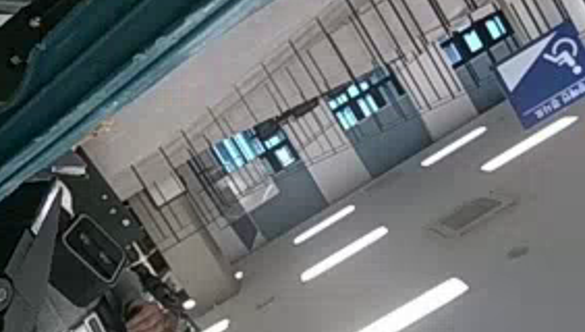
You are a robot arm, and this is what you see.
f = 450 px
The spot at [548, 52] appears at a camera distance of 140.8 in.
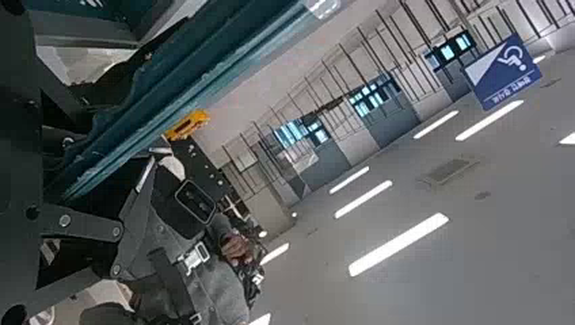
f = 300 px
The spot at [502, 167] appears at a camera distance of 142.6 in.
